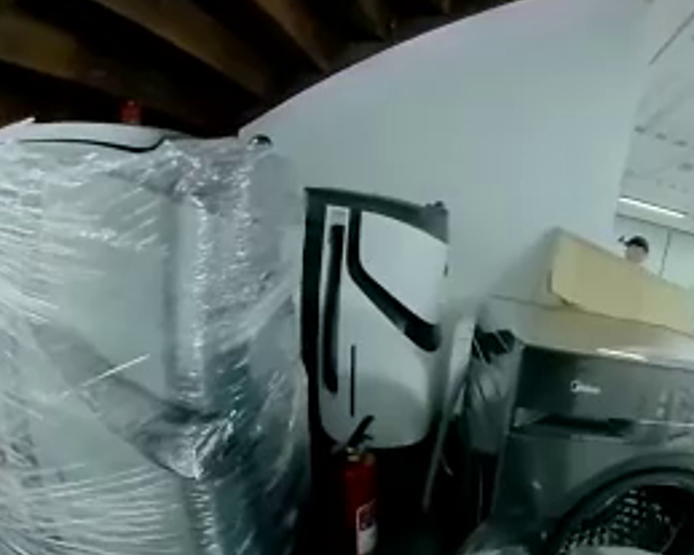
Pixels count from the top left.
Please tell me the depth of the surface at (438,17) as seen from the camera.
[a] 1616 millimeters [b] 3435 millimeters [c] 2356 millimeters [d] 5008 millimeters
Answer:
[a] 1616 millimeters
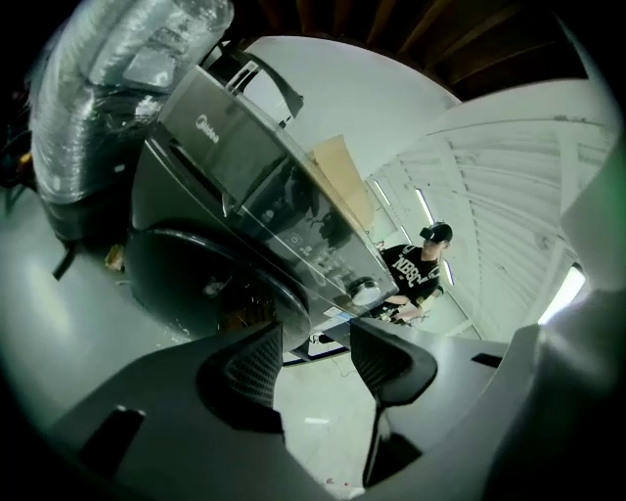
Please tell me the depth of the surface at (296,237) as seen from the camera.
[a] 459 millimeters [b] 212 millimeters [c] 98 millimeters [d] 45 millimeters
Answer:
[b] 212 millimeters
